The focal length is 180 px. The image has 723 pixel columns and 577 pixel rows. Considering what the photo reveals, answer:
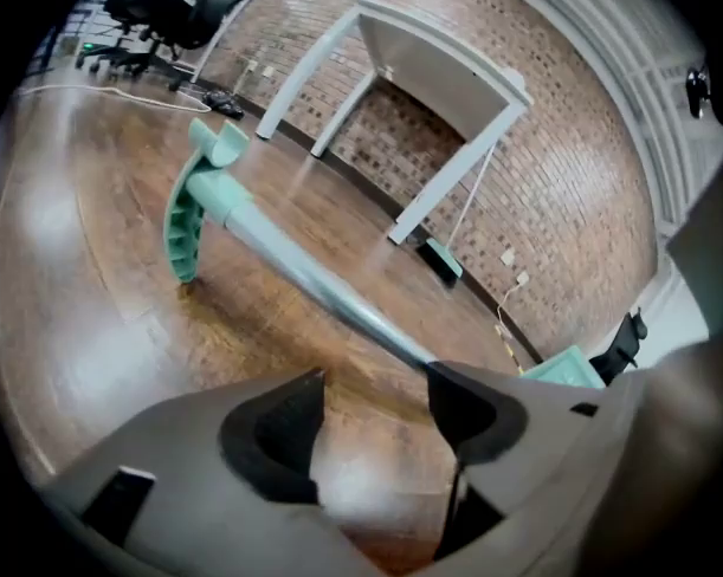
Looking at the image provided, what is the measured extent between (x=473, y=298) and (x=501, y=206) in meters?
0.648

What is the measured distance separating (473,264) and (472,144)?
0.895 meters

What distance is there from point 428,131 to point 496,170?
1.613 feet

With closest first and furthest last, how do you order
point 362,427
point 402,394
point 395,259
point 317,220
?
point 362,427 < point 402,394 < point 317,220 < point 395,259

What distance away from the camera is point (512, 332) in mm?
1313

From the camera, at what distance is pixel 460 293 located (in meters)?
0.822

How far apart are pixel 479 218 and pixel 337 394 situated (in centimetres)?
128.6

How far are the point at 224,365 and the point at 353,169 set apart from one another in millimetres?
1223

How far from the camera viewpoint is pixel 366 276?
317mm

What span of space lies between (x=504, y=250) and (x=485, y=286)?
310 mm

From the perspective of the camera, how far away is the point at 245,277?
0.535 ft

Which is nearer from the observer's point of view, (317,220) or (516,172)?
(317,220)

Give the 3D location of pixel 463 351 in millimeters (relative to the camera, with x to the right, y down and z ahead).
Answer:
(238, 151, 373)

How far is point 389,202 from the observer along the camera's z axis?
1070 millimetres

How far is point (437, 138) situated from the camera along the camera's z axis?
812mm

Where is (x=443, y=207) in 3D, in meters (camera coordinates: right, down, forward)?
(0.524, -0.519, 1.014)

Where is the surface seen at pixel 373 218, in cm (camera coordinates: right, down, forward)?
(4.7, -28.3, 68.0)

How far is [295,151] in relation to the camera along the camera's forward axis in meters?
0.698

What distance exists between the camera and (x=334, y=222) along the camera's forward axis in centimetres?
39.4

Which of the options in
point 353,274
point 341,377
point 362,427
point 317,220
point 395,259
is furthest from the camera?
point 395,259

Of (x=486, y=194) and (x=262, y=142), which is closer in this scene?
(x=262, y=142)

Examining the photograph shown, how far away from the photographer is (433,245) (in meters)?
0.784

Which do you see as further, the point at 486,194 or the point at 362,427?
the point at 486,194
